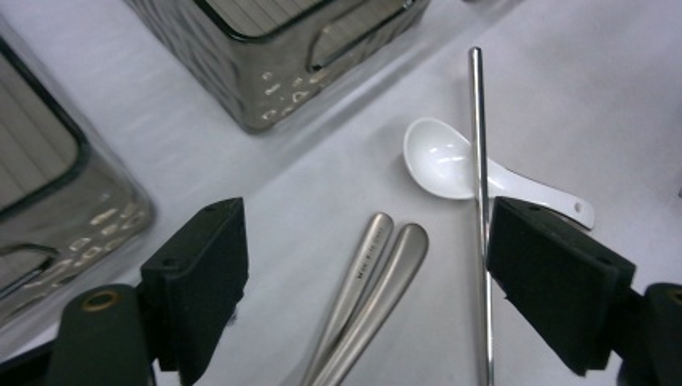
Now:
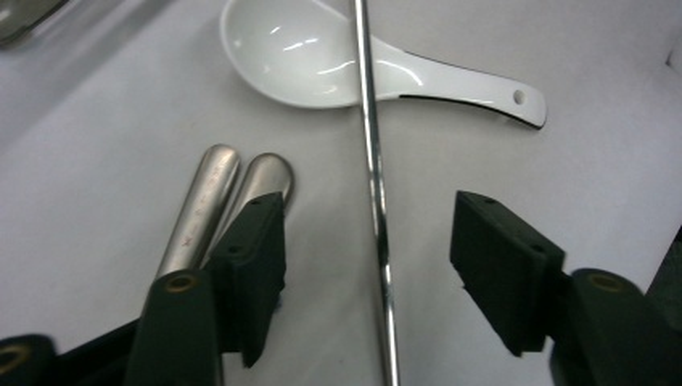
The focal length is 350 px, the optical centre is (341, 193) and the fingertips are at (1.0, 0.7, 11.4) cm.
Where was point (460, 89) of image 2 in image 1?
[539, 197]
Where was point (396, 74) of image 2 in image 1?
[500, 183]
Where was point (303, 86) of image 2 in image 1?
[440, 183]
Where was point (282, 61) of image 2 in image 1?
[430, 166]
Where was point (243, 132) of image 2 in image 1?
[396, 207]
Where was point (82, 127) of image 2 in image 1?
[296, 189]
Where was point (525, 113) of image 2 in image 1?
[581, 218]
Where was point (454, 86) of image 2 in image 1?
[536, 195]
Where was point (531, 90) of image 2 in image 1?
[586, 204]
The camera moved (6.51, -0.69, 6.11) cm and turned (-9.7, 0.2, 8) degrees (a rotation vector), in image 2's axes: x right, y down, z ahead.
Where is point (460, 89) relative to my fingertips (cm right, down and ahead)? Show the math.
In image 1: (539, 197)
Lens distortion: small
With the camera's turn undone = (539, 197) rotated by (9.7, -0.2, -8) degrees = (536, 109)
Disparity in x = 536 - 460 = 76 px
Pixels from centre = 536 - 341 = 195 px
Depth = (focal length * move right - pixels from centre * move ahead) / disparity = (350 * 6.51 - 195 * 6.11) / 76 = (2278.5 - 1191.45) / 76 = 1087.05 / 76 = 14.3 cm
Right of the camera = (x - centre x) * depth / focal length = (460 - 341) * 14.3 / 350 = 4.9 cm
Down from the camera = (y - centre y) * depth / focal length = (89 - 193) * 14.3 / 350 = -4.2 cm
Offset = (right, down, depth) - fingertips = (4.9, -4.2, 14.3) - (1.0, 0.7, 11.4) = (3.9, -4.9, 2.9) cm
Between the fingers? no
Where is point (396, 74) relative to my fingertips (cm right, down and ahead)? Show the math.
In image 1: (500, 183)
Lens distortion: small
With the camera's turn undone = (500, 183) rotated by (9.7, -0.2, -8) degrees = (495, 100)
Disparity in x = 495 - 396 = 99 px
Pixels from centre = 495 - 341 = 154 px
Depth = (focal length * move right - pixels from centre * move ahead) / disparity = (350 * 6.51 - 154 * 6.11) / 99 = (2278.5 - 940.94) / 99 = 1337.56 / 99 = 13.5 cm
Right of the camera = (x - centre x) * depth / focal length = (396 - 341) * 13.5 / 350 = 2.1 cm
Down from the camera = (y - centre y) * depth / focal length = (74 - 193) * 13.5 / 350 = -4.6 cm
Offset = (right, down, depth) - fingertips = (2.1, -4.6, 13.5) - (1.0, 0.7, 11.4) = (1.1, -5.3, 2.1) cm
Between the fingers? no
